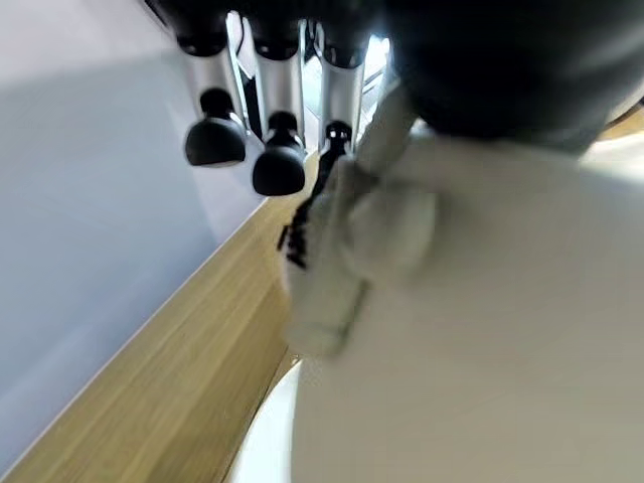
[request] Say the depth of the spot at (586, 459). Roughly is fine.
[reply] 8 cm
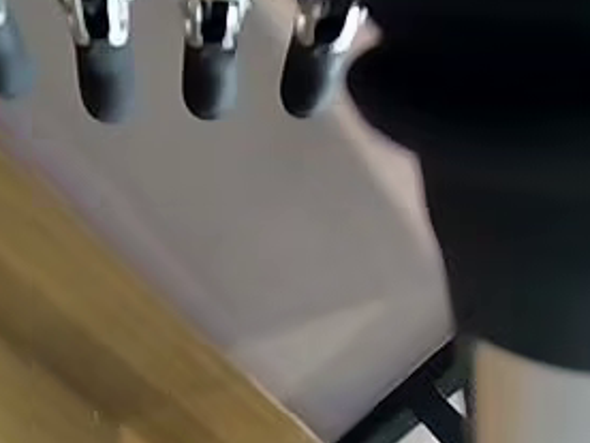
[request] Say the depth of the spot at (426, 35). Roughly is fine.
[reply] 7 cm
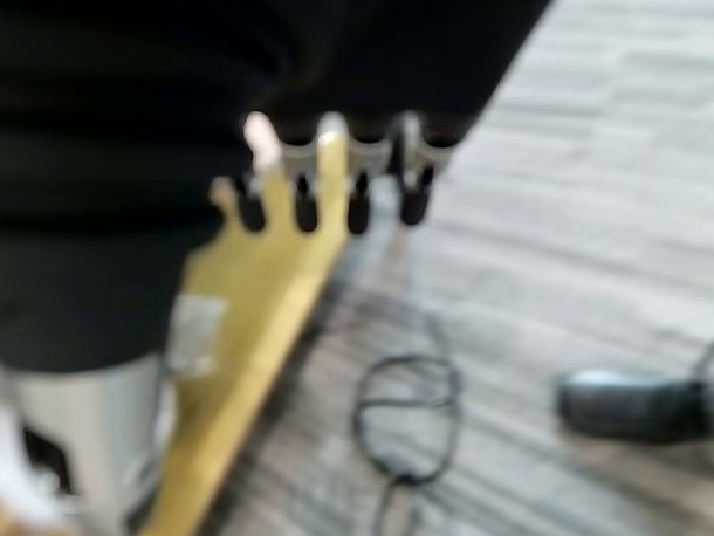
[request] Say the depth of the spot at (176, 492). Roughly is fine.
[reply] 38 cm
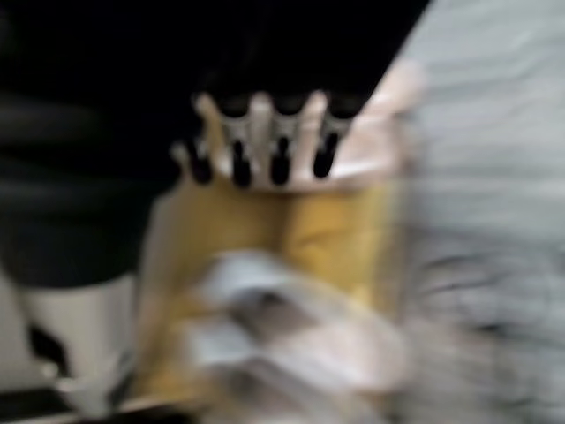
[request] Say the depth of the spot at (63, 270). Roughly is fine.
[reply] 7 cm
